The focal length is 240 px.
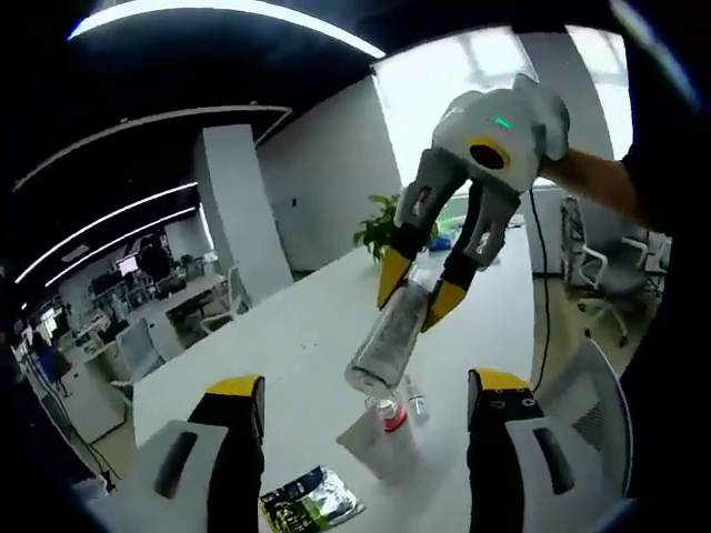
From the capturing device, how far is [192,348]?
0.834m

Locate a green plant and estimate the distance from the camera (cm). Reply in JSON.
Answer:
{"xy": [383, 228], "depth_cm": 104.2}

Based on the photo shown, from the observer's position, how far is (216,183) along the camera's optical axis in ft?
7.918

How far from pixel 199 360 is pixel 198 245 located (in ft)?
18.671

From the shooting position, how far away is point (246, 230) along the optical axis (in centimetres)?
278.0

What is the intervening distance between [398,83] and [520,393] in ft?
9.572

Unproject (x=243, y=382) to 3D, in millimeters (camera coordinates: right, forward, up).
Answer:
(-54, 90, -54)

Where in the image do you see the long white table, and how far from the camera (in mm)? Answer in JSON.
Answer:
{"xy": [322, 322], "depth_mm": 820}

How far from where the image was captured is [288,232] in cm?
392.9

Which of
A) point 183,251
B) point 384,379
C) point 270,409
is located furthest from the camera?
point 183,251

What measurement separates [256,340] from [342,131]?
2.751 meters

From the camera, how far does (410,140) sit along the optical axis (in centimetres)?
229.4

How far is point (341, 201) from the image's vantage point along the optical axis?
3.077 metres

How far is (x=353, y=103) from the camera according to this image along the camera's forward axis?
2.421 metres

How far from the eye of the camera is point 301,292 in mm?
1169

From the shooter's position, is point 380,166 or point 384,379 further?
point 380,166

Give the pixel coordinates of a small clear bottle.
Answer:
[417, 403]

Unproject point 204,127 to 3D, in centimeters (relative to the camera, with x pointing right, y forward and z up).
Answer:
(-226.2, 242.1, 203.2)

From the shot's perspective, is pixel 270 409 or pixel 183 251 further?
pixel 183 251

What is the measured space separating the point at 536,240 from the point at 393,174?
67.92 inches
